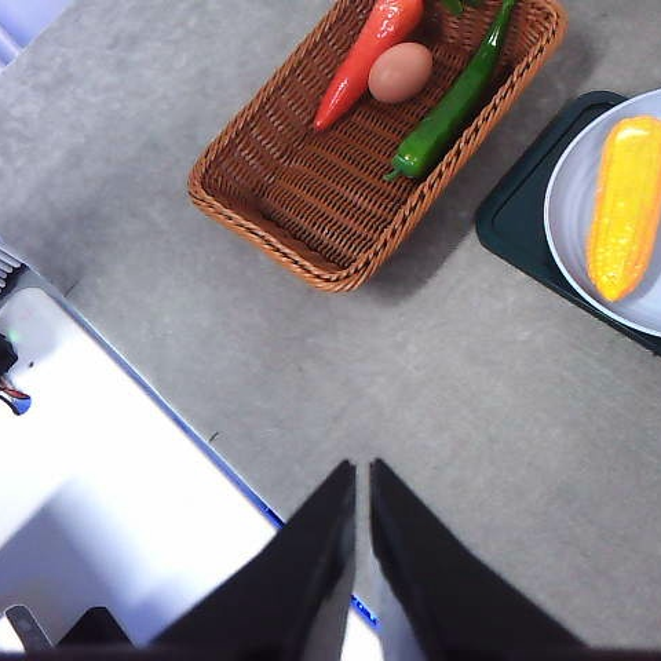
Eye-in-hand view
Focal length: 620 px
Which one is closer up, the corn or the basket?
corn

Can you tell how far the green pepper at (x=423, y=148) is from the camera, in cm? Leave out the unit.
47.8

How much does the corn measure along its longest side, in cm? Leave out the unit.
13.2

